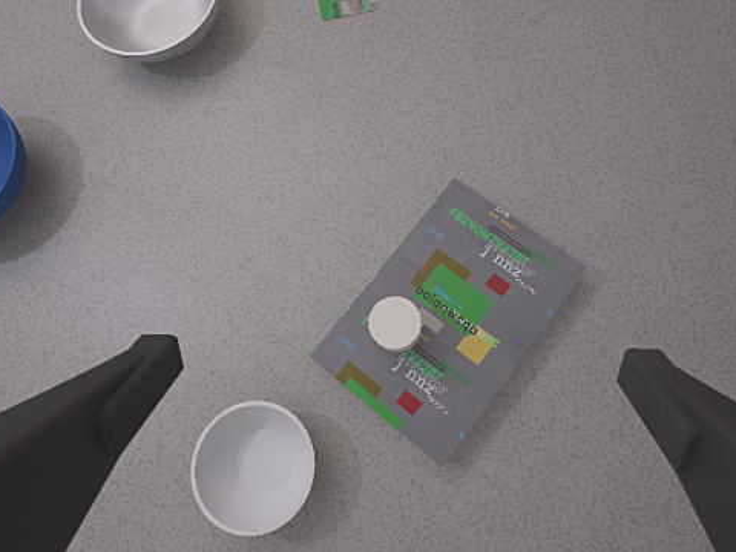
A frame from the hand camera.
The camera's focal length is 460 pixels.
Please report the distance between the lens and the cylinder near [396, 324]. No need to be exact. It's 31 cm away.
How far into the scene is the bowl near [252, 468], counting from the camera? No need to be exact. 34 cm or so.
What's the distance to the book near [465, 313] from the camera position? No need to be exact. About 33 cm from the camera.
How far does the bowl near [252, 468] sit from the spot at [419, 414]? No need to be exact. I get 13 cm.
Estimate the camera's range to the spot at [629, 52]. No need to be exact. About 39 cm.
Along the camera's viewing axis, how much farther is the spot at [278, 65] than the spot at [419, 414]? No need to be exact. The spot at [278, 65] sits 11 cm further back.
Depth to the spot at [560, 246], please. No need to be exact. Looks like 36 cm.
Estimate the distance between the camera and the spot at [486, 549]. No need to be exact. Somewhere near 31 cm.
